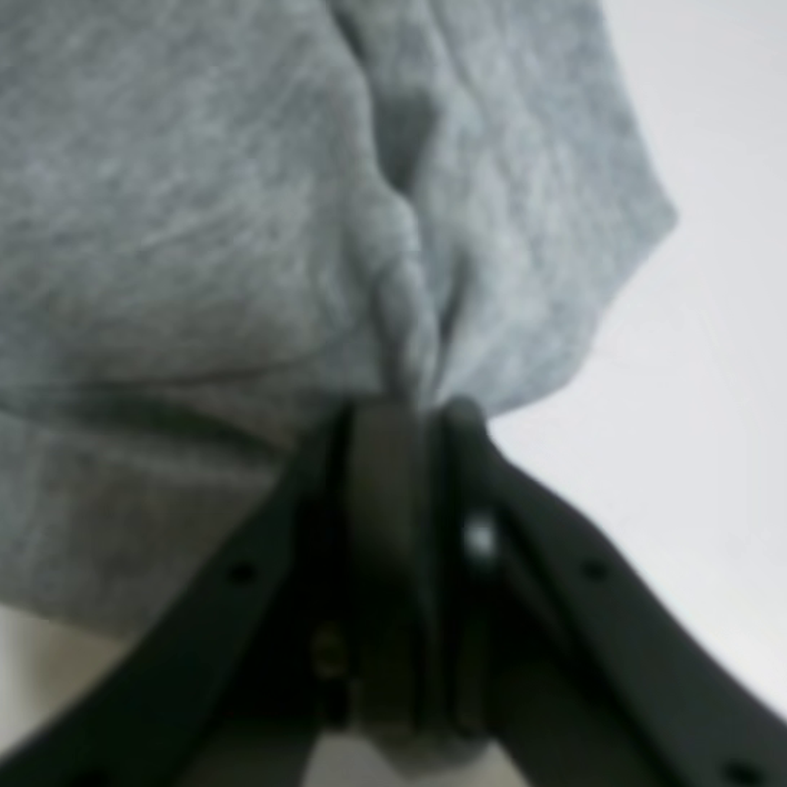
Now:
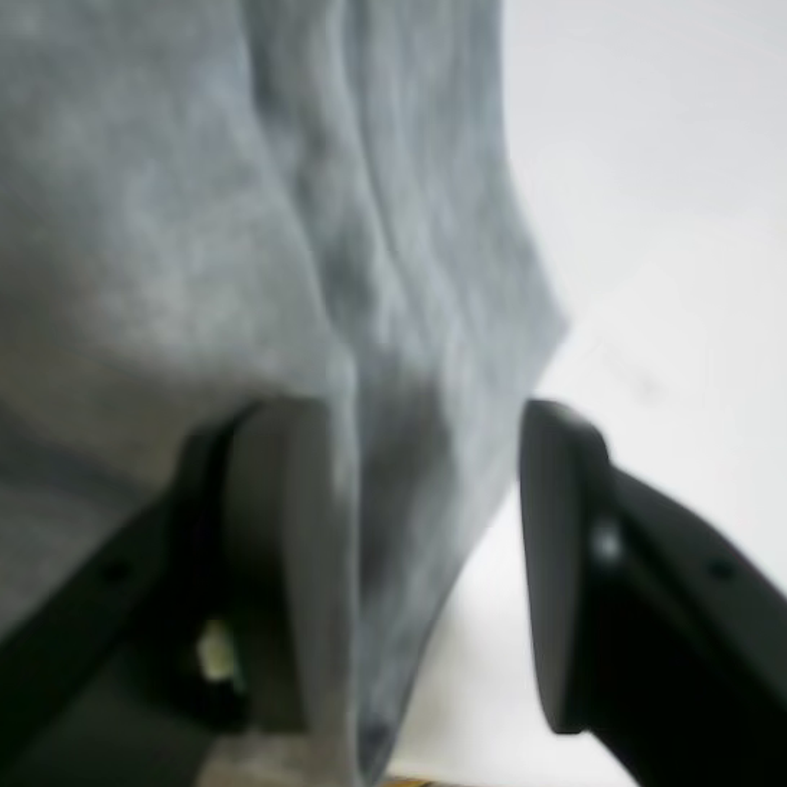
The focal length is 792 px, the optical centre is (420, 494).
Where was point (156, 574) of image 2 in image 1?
on the gripper
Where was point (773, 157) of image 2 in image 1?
out of view
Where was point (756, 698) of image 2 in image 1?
on the gripper
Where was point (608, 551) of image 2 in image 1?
on the gripper
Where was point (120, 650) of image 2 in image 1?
on the gripper
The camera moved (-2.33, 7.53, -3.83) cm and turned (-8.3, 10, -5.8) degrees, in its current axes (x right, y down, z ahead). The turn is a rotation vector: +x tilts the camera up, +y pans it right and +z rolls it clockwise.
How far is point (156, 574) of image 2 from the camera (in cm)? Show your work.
Match in image 1: it moves with the camera, so can't triangulate
Depth by eye ~ 8.0 cm
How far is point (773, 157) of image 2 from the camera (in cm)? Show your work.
Match in image 1: out of view, so can't triangulate
Depth by eye ~ 16.2 cm
